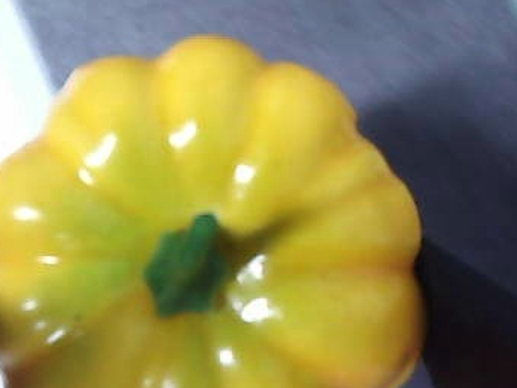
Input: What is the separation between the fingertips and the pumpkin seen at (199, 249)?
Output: about 24 millimetres
